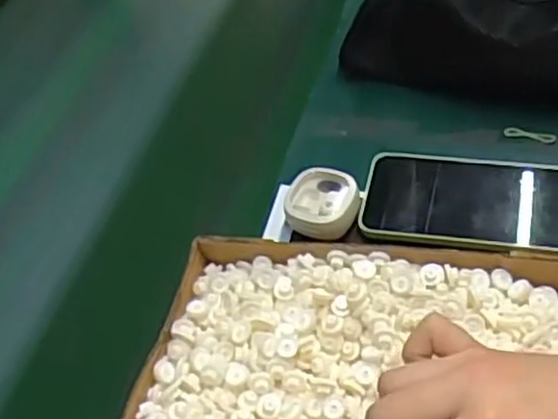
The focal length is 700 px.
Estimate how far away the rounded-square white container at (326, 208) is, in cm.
51.8
